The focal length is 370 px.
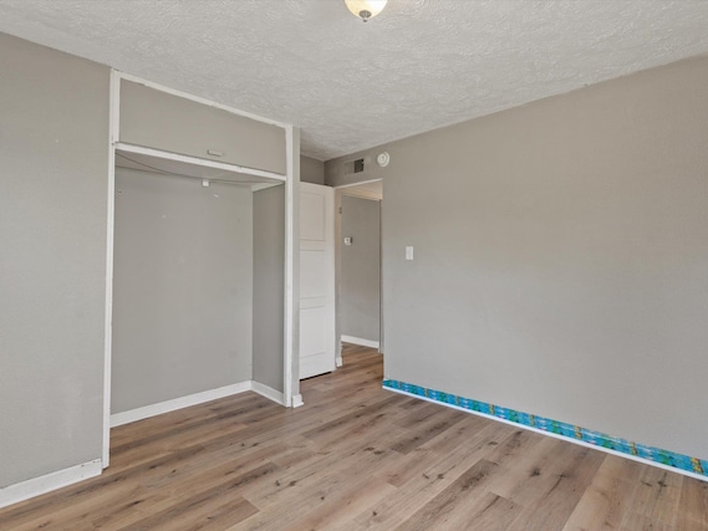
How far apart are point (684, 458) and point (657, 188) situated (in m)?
1.70

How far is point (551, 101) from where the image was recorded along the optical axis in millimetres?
2748

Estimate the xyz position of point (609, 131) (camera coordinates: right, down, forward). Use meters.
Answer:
(1.78, -0.94, 2.50)

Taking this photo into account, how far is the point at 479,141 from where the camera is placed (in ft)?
10.4

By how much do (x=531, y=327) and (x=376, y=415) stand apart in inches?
58.3

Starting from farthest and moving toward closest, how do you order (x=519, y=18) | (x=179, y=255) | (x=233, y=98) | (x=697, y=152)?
(x=179, y=255)
(x=233, y=98)
(x=697, y=152)
(x=519, y=18)

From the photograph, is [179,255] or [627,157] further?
[179,255]

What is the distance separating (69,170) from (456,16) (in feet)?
7.75

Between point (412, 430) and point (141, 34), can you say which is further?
point (412, 430)

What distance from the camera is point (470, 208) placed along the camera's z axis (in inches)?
127

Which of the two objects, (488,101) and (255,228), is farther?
(255,228)

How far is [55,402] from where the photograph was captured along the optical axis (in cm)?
218

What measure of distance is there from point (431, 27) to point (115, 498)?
3091 millimetres

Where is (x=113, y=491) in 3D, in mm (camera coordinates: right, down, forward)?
(-1361, 1286, 2111)

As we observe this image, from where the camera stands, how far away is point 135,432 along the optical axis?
2850 millimetres

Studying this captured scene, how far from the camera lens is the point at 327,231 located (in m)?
4.29

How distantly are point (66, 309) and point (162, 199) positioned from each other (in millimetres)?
1301

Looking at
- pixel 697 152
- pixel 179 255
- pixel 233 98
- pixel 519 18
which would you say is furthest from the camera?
pixel 179 255

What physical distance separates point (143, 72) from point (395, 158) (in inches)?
89.0

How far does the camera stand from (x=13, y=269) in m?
2.07

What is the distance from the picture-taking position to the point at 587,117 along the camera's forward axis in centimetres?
259

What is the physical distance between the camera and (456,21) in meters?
1.89

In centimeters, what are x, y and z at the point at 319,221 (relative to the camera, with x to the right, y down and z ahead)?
(-40, -50, 421)
